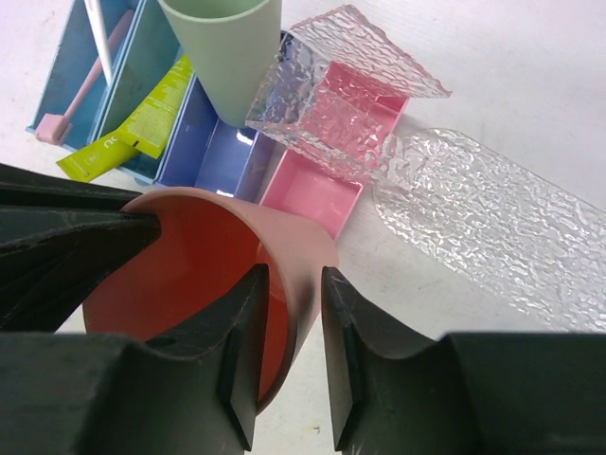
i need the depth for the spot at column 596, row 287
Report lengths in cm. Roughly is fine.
34 centimeters
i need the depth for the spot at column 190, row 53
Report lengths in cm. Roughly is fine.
28 centimeters
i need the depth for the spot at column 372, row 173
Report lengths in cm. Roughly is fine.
25 centimeters
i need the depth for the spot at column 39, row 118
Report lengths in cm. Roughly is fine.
37 centimeters
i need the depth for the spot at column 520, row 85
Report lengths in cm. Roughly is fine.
35 centimeters
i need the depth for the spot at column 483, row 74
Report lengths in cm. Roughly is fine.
36 centimeters
